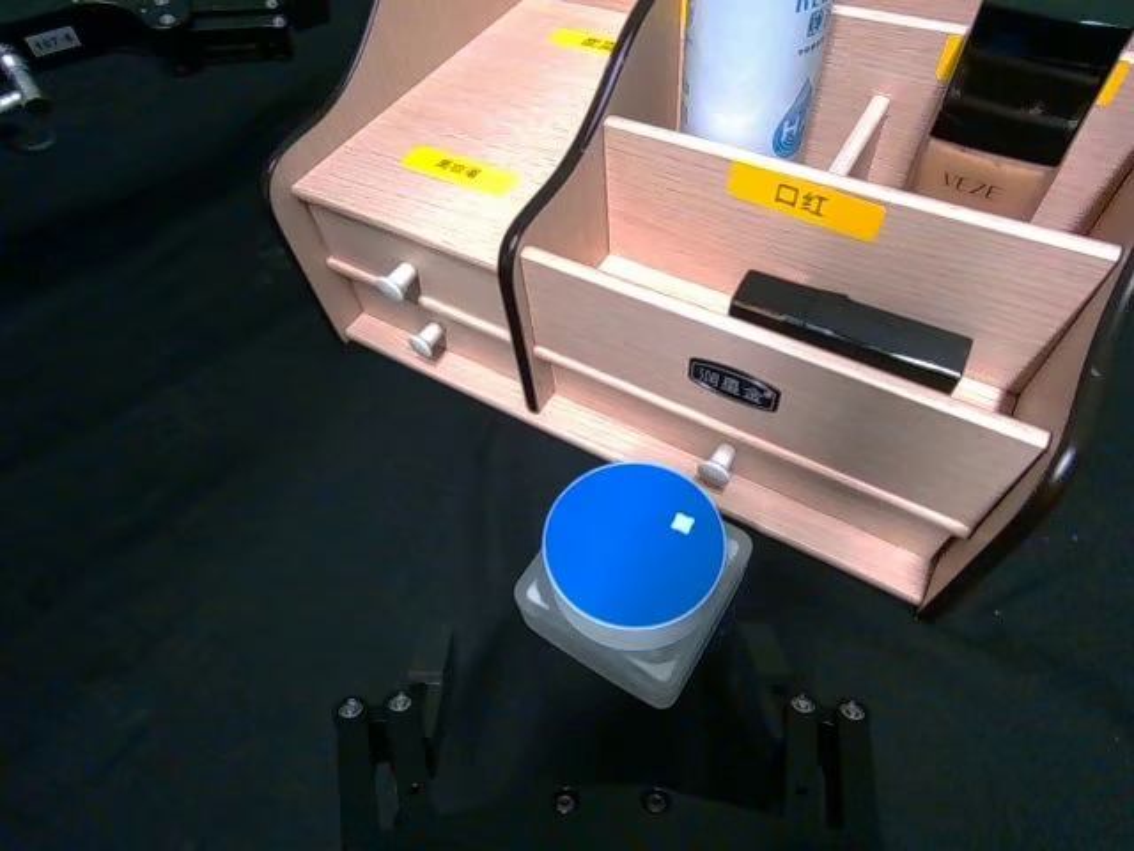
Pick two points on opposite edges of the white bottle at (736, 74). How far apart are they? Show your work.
Physical size ≈ 4.2 cm
Endpoints: (685, 71), (818, 80)
Size in pixels = √((818 − 685)² + (80 − 71)²) = 133 px
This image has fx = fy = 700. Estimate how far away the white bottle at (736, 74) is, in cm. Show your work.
Depth = focal length × physical size / size in pixels = 700 × 4.2 / 133 = 22.1 cm
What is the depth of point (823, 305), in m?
0.236
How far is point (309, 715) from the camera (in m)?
0.238
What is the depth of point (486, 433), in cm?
29.6
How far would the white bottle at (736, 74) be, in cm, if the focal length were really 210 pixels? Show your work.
Depth = focal length × physical size / size in pixels = 210 × 4.2 / 133 = 6.6 cm
